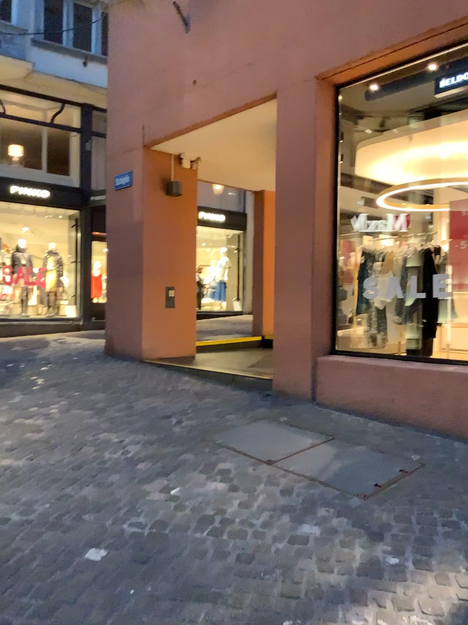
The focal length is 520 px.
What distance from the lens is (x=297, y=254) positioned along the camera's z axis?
4875mm

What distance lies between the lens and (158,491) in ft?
9.70

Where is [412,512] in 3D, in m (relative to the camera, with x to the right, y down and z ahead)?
(0.92, 1.06, 2.65)

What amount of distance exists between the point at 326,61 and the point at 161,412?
137 inches

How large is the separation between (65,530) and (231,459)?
3.98 ft

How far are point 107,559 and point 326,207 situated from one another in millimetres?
3549

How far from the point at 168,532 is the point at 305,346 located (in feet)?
8.73

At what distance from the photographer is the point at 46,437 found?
153 inches

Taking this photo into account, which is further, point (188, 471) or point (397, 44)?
point (397, 44)

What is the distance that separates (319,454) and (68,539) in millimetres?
1722

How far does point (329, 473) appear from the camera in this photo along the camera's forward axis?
3164mm

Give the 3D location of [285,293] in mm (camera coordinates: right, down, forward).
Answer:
(499, -121, 4938)

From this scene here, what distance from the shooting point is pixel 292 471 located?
321 cm

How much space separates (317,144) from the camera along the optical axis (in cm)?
482

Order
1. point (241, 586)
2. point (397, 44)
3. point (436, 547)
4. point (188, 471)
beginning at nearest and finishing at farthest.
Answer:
point (241, 586) → point (436, 547) → point (188, 471) → point (397, 44)

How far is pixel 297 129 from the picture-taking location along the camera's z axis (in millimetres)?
4980

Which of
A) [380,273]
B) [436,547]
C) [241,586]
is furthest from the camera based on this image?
[380,273]

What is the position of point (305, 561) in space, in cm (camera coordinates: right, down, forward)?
(31, 109, 221)

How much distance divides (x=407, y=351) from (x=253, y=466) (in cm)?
221

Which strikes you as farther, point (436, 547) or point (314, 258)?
point (314, 258)

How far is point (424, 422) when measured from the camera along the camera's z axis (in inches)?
158

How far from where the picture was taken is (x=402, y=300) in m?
4.75
